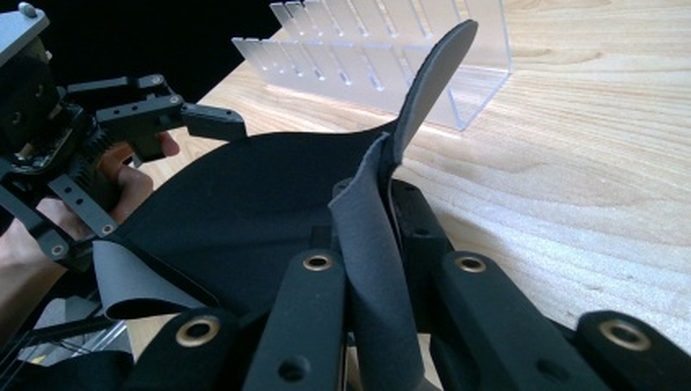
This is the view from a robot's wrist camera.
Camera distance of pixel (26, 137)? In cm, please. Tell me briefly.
I'd say 18.2 centimeters.
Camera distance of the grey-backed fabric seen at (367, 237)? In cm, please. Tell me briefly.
I'd say 7.2 centimeters.
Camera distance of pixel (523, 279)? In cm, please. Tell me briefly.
I'd say 17.4 centimeters.
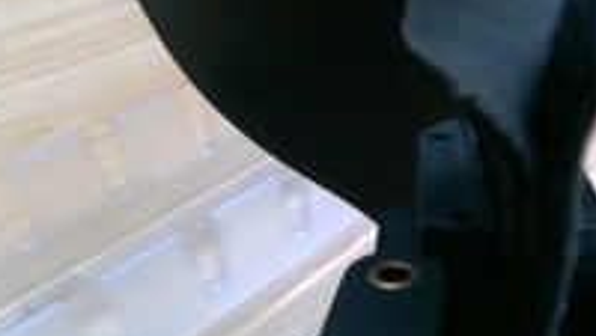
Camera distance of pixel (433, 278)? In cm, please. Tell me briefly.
I'd say 7.3 centimeters.
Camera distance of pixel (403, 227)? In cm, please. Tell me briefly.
I'd say 9.1 centimeters.
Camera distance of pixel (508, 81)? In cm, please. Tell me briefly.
I'd say 6.5 centimeters.
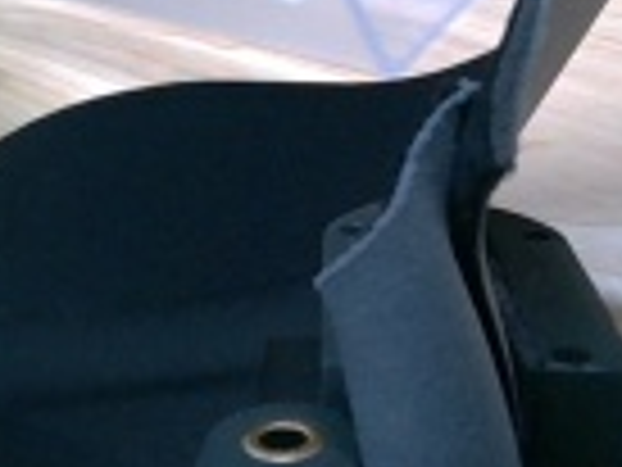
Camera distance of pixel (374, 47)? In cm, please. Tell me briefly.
I'd say 29.2 centimeters.
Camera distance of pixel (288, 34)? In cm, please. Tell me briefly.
I'd say 31.8 centimeters.
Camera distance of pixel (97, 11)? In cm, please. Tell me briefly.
I'd say 41.8 centimeters.
